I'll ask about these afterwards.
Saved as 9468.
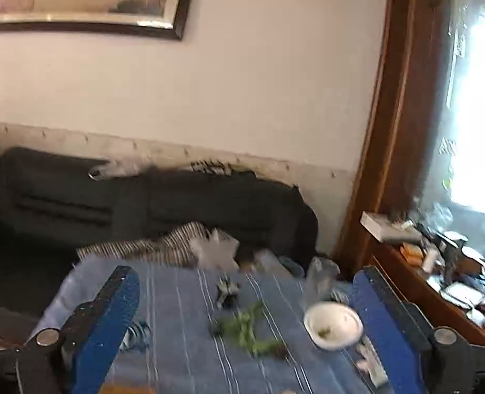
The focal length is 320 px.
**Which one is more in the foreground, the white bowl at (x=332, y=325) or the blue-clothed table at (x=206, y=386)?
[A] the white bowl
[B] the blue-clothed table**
B

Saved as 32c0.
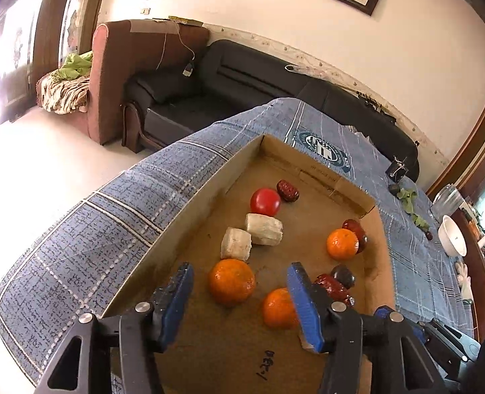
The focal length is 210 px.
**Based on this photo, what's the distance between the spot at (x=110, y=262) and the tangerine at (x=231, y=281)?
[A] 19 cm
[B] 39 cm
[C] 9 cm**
C

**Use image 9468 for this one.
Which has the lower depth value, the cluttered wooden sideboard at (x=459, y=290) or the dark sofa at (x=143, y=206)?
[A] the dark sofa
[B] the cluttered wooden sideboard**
B

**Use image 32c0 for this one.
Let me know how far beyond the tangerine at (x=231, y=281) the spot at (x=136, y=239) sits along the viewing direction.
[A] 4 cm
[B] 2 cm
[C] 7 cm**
B

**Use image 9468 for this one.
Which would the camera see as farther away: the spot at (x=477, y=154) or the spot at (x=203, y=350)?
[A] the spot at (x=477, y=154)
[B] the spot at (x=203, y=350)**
A

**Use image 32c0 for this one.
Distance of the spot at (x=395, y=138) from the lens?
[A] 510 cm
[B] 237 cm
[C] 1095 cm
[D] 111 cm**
D

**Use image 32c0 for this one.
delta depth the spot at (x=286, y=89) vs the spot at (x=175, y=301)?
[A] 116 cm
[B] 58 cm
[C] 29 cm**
A

